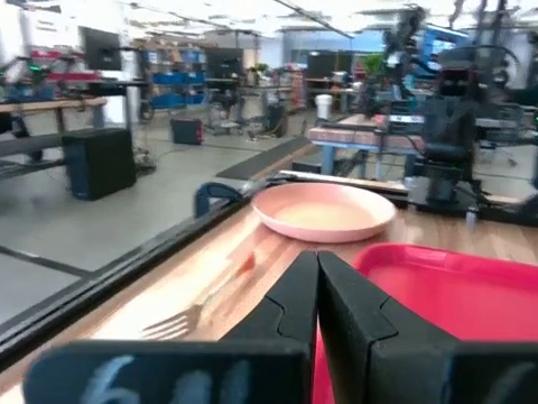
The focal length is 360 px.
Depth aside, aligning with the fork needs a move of 0.126 m left and 0.191 m down.
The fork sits 0.375 m from the camera.
